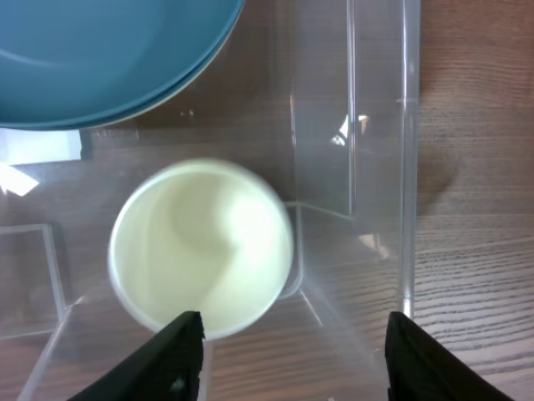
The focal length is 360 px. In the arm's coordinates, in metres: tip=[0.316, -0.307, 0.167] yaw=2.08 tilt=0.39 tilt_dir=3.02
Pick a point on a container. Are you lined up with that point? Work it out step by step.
Container: at (299, 109)
Spot straight below the gripper: (238, 212)
Error right in the picture ≈ 0.044 m
Error up in the picture ≈ 0.075 m
Picture right, in the arm's axes = (cos(yaw), sin(yaw)) = (cos(2.08), sin(2.08)) = (-0.487, 0.873)
Picture up, in the arm's axes = (-sin(yaw), cos(yaw)) = (-0.873, -0.487)
Move = error right · picture right + error up · picture up = 0.044 · (-0.487, 0.873) + 0.075 · (-0.873, -0.487) = (-0.087, 0.002) m
New position = tip + move = (0.316, -0.307) + (-0.087, 0.002) = (0.229, -0.305) m
Length of the move = √((-0.087)² + 0.002²) = 0.087 m
Lined up (within 0.02 m)? 0.087 ≥ 0.02, so no
